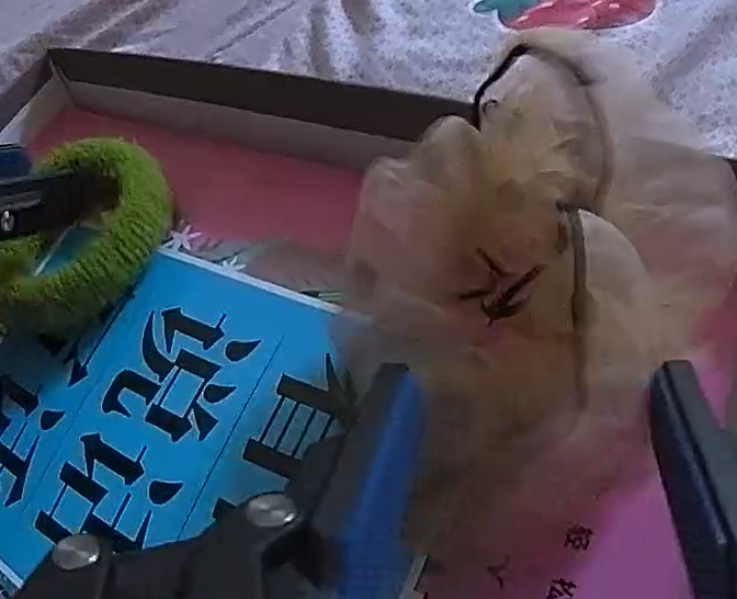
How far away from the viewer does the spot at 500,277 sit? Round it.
The depth of the spot at 500,277 is 0.13 m.
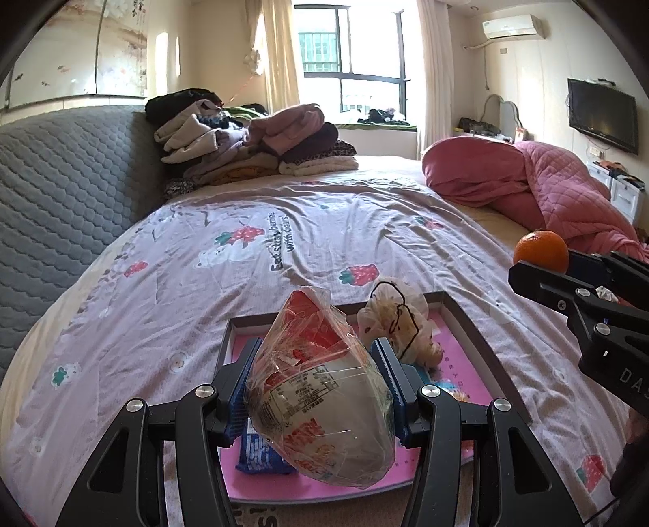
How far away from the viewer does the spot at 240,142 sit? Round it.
The depth of the spot at 240,142 is 1.11 m.
